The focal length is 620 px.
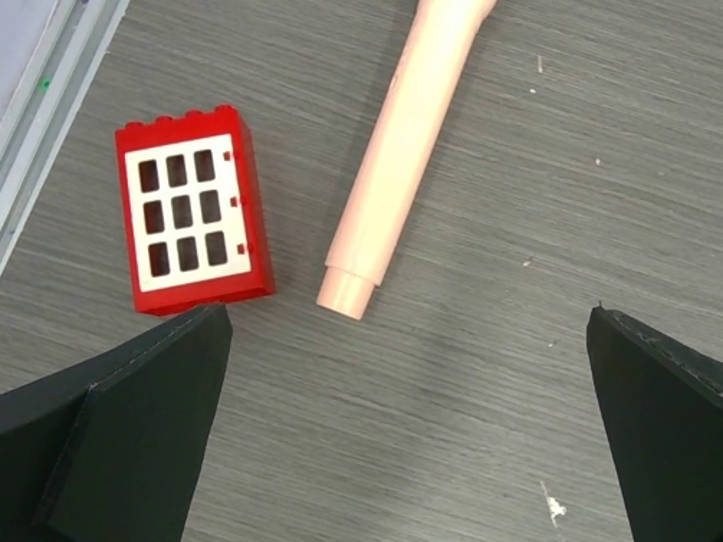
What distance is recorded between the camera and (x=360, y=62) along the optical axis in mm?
359

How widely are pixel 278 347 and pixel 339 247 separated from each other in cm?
6.6

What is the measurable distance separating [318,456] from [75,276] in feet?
0.538

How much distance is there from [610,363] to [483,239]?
0.697ft

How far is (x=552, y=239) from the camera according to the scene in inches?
13.22

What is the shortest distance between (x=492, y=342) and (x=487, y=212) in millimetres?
72

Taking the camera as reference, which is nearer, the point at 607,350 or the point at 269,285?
the point at 607,350

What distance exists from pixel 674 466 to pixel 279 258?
268 mm

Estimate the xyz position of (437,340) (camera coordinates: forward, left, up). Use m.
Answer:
(0.333, -0.041, -0.037)

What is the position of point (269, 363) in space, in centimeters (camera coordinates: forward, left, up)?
(33.8, 4.8, -4.8)

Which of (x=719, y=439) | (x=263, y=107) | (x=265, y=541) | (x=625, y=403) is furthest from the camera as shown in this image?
(x=263, y=107)

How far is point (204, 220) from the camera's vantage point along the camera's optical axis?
0.317 metres

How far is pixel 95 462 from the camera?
3.64 inches

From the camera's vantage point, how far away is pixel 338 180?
350mm

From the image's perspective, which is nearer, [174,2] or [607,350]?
[607,350]

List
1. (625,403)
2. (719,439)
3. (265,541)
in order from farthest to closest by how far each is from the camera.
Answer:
1. (265,541)
2. (625,403)
3. (719,439)

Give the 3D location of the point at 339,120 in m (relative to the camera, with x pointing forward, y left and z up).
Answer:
(0.355, 0.012, 0.086)

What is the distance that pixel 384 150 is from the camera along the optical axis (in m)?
0.318

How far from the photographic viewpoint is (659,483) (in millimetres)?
104

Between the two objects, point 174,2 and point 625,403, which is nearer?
point 625,403

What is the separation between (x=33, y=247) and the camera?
356 mm

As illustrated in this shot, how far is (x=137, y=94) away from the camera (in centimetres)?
36.6

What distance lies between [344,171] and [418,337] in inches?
3.98
